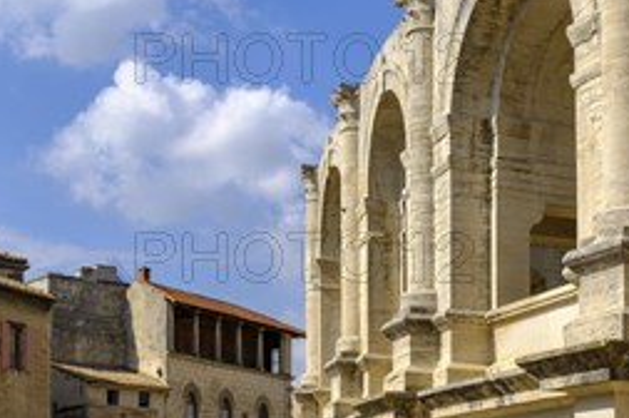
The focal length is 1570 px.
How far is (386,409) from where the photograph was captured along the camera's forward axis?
17528mm

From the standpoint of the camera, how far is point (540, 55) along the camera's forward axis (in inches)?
661

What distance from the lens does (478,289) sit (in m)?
16.6

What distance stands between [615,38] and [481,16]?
412cm

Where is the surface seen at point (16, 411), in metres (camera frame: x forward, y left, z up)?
(44.83, 8.37, -5.67)

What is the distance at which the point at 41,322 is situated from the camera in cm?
4679

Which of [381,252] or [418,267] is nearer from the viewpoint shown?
[418,267]

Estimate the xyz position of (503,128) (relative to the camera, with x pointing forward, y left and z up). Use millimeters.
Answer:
(16675, -2019, 862)

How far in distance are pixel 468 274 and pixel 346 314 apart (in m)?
5.84

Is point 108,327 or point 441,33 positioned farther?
point 108,327

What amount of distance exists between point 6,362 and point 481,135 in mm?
30110

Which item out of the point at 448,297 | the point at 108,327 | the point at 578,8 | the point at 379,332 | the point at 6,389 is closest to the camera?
the point at 578,8

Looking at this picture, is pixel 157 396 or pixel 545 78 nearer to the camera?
pixel 545 78

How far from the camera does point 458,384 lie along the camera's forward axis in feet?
51.1

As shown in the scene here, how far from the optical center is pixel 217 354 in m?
57.1

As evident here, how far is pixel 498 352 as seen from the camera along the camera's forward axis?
16192 millimetres

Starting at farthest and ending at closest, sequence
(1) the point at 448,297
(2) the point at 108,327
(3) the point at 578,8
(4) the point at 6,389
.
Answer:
(2) the point at 108,327 > (4) the point at 6,389 > (1) the point at 448,297 > (3) the point at 578,8

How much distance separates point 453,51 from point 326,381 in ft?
30.2

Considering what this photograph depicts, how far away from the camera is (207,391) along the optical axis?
183ft

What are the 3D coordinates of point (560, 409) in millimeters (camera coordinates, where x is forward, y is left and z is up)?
(13824, -2165, -1758)

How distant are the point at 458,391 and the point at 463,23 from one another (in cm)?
392

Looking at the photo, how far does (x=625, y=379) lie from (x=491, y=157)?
5304 mm

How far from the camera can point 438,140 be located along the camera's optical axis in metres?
17.2
